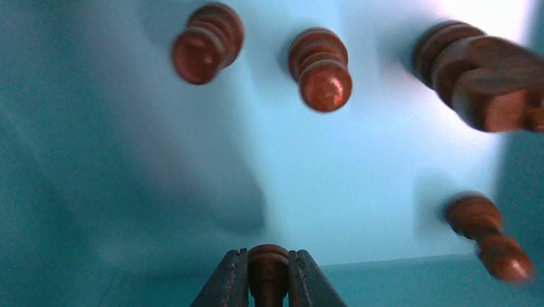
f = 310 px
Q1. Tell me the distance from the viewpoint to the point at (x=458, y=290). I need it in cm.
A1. 11.2 cm

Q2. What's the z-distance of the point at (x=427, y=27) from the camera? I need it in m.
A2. 0.081 m

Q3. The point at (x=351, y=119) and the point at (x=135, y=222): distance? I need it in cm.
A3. 9.0 cm

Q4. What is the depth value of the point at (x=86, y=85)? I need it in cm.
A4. 9.2 cm

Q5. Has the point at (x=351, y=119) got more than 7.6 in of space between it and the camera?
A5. No

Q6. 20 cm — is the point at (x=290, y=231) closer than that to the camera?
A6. Yes

